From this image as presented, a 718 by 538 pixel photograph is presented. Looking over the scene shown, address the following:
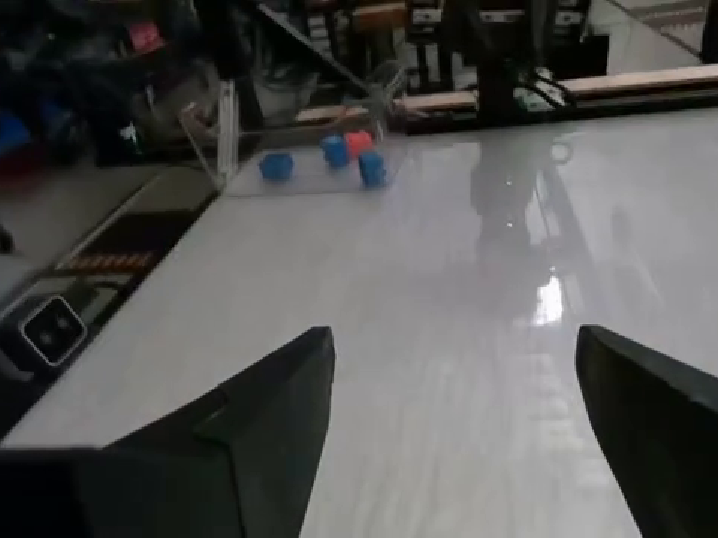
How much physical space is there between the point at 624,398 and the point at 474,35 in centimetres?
45.5

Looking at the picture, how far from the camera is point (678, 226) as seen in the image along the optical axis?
39.9cm

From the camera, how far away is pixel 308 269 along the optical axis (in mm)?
454

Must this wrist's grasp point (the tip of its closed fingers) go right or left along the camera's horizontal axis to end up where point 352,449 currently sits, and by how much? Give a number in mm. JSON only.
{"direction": "left", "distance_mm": 24}

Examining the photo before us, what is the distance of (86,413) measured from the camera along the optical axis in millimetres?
363

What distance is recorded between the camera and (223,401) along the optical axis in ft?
0.245

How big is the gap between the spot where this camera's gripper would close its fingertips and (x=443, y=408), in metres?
0.206

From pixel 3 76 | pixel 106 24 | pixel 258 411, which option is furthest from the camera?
pixel 106 24

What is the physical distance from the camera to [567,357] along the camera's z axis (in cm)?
31.1

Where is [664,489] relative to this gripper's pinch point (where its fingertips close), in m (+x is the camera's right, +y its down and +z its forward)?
(0.027, 0.015, -0.036)

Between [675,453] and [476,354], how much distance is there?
26.5 cm

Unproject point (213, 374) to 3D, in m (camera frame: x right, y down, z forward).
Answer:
(-0.106, 0.077, 0.369)

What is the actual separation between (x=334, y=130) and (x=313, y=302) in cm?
37.6

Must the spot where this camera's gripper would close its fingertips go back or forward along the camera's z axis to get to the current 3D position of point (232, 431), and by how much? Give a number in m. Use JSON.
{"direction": "back", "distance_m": 0.042}

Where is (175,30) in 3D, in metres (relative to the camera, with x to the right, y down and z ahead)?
(-0.295, -0.387, 0.820)

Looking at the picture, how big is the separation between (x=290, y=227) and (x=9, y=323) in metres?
0.250

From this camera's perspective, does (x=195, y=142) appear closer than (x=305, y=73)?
Yes

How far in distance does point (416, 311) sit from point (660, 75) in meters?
0.601

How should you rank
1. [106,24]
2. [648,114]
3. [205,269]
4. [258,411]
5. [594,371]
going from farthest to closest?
[106,24] → [648,114] → [205,269] → [594,371] → [258,411]

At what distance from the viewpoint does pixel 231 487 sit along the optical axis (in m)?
0.065

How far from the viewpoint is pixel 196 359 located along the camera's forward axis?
1.267 ft

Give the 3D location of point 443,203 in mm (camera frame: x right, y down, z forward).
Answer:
(89, -68, 505)

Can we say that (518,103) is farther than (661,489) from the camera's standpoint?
Yes

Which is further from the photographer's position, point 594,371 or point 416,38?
point 416,38

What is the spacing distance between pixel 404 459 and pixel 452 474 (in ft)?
0.095

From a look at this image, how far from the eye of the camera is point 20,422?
0.370 m

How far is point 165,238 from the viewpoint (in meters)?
0.560
